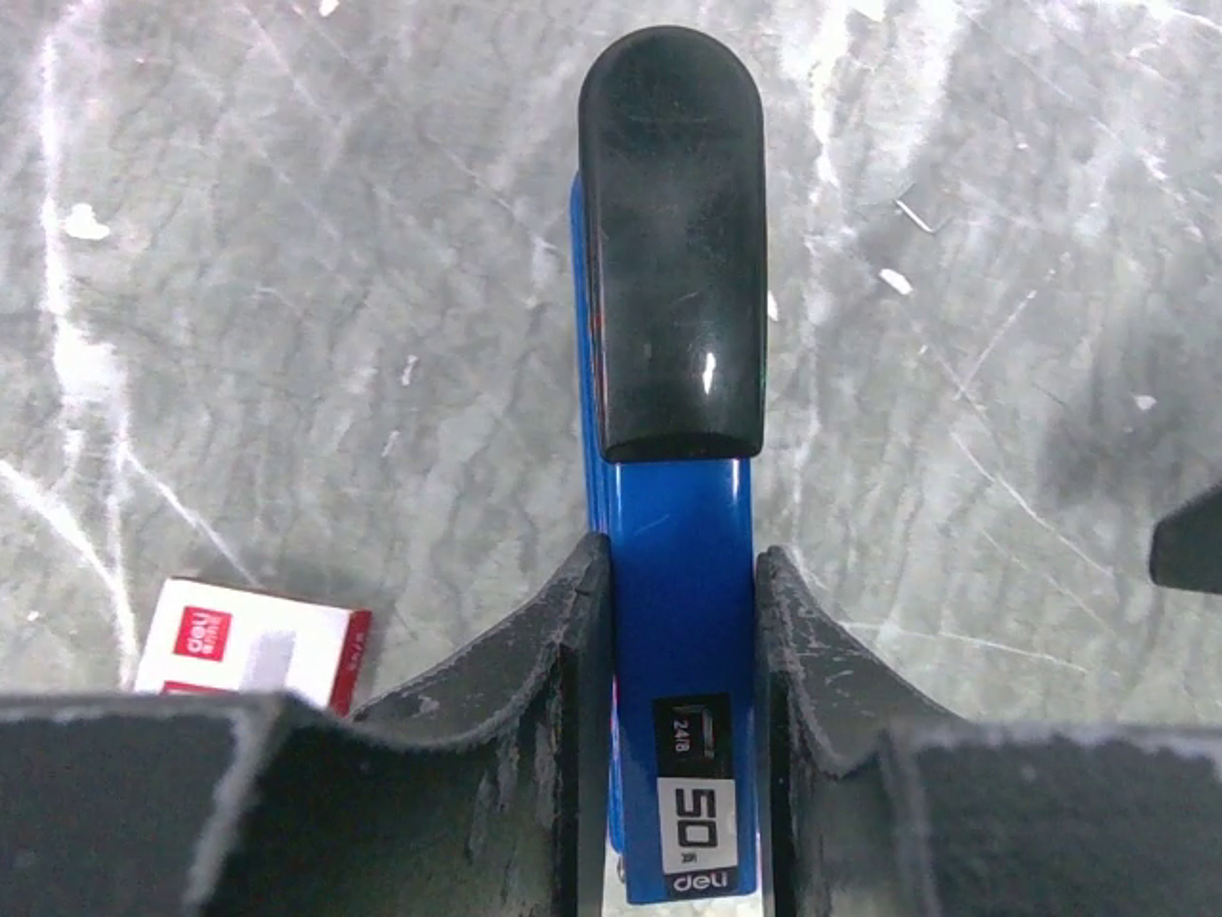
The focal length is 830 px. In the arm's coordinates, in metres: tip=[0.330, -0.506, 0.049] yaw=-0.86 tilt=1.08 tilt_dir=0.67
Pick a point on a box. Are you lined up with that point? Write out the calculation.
Box: pixel (233, 639)
Where the gripper would land if it went straight down: (690, 572)
Error right in the image ≈ -0.092 m
Error up in the image ≈ -0.015 m
Image right, in the arm's axes = (cos(yaw), sin(yaw)) = (cos(-0.86), sin(-0.86)) = (0.652, -0.758)
Image up, in the arm's axes = (-sin(yaw), cos(yaw)) = (0.758, 0.652)
Move = error right × image right + error up × image up = -0.092 × (0.652, -0.758) + (-0.015) × (0.758, 0.652) = (-0.071, 0.060) m
Goal = tip + move = (0.330, -0.506) + (-0.071, 0.060) = (0.259, -0.446) m
Distance to move = √((-0.071)² + 0.060²) = 0.093 m
Lined up (within 0.02 m)? 0.093 ≥ 0.02, so no
